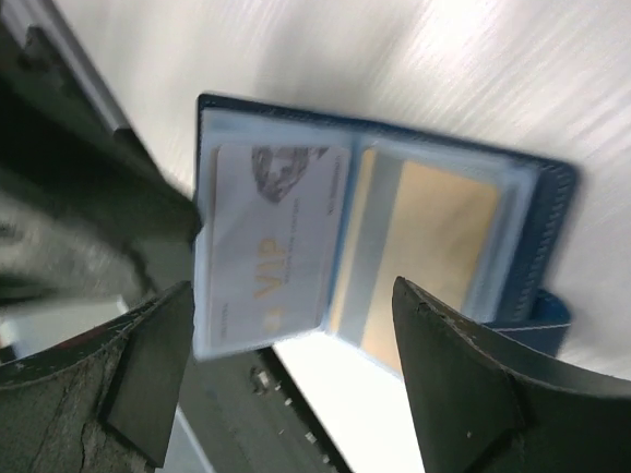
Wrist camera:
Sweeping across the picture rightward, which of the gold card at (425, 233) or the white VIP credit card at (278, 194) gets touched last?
The gold card
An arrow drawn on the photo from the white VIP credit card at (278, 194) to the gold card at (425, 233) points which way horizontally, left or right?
Right
